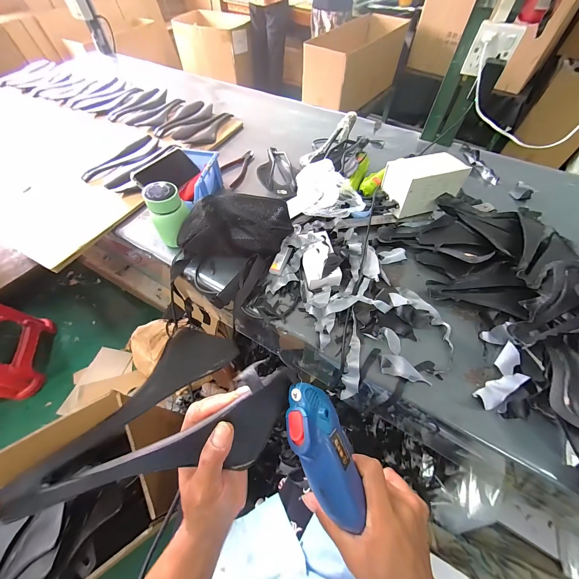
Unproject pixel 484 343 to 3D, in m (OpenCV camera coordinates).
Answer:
(0.338, 0.095, 0.444)

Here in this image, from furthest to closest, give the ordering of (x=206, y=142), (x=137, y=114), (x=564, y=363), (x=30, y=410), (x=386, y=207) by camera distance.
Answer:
(x=30, y=410) > (x=137, y=114) > (x=206, y=142) > (x=386, y=207) > (x=564, y=363)

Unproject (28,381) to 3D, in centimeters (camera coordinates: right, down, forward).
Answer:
(-123.4, 43.5, 120.6)

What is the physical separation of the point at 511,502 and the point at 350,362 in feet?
3.156

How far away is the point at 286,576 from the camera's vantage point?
13.67 inches

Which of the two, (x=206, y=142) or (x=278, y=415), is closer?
(x=278, y=415)

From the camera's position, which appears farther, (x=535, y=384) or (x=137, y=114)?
(x=137, y=114)

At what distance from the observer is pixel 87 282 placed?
1626 millimetres

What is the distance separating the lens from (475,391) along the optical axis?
0.404 metres

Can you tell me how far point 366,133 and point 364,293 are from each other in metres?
0.621

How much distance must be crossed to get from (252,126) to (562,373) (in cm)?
99.4

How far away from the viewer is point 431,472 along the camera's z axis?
90.4cm

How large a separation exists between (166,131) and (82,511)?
43.12 inches

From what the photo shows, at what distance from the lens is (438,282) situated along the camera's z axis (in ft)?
1.637

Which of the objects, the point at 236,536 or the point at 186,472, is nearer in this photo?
the point at 186,472

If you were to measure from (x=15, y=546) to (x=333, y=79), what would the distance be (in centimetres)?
235.6

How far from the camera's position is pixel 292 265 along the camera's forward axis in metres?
0.527

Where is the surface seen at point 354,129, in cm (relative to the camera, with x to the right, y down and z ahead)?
(21.3, -52.0, 83.1)

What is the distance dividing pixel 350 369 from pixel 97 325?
159.4 cm

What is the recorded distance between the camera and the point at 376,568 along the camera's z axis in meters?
0.198

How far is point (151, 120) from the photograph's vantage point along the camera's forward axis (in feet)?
2.903

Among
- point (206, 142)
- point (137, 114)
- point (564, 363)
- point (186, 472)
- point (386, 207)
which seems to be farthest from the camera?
point (137, 114)

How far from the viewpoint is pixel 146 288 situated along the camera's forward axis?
1.379 metres
